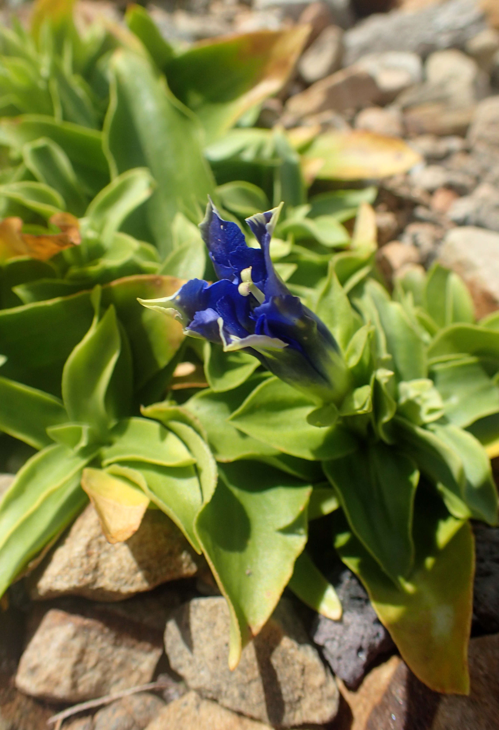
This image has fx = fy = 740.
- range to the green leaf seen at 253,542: 153 mm.
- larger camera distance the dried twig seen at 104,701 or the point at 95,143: The point at 95,143.
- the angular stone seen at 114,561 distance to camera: 163 mm.
